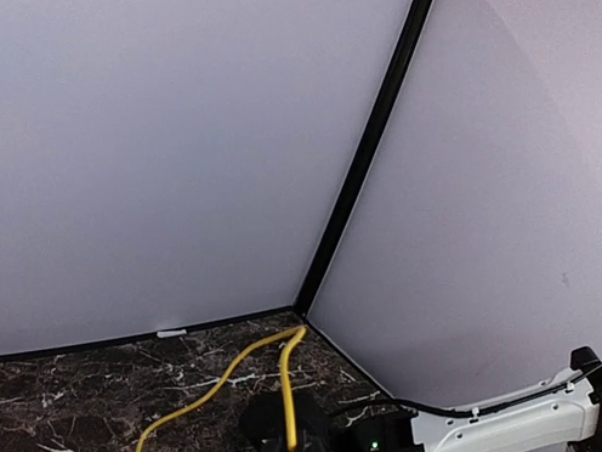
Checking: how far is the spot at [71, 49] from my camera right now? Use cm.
approx. 44 cm
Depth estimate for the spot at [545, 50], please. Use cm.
approx. 63 cm
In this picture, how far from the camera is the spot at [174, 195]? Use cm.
approx. 66 cm
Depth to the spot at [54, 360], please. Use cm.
approx. 58 cm
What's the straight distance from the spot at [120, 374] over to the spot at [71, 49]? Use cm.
approx. 51 cm
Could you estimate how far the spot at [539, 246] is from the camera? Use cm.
approx. 67 cm
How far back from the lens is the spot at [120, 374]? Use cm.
approx. 62 cm
